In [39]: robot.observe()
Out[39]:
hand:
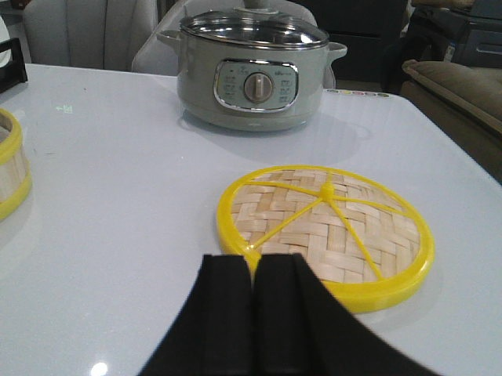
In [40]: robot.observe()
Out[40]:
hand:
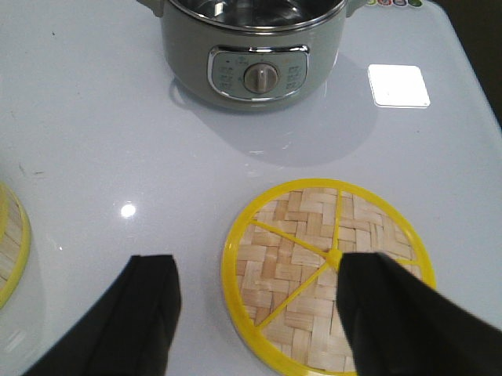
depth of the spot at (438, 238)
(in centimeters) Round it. 45 centimetres from the camera.
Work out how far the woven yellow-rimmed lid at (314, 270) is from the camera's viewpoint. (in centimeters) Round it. The woven yellow-rimmed lid at (314, 270) sits about 38 centimetres away.
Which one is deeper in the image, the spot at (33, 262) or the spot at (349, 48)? The spot at (349, 48) is the more distant one.
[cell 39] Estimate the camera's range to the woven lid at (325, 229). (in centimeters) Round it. Depth: 36 centimetres.
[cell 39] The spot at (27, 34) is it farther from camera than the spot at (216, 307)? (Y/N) Y
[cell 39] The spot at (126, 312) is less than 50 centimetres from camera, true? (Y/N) Y
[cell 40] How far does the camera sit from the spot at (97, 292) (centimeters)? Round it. 40 centimetres, roughly.
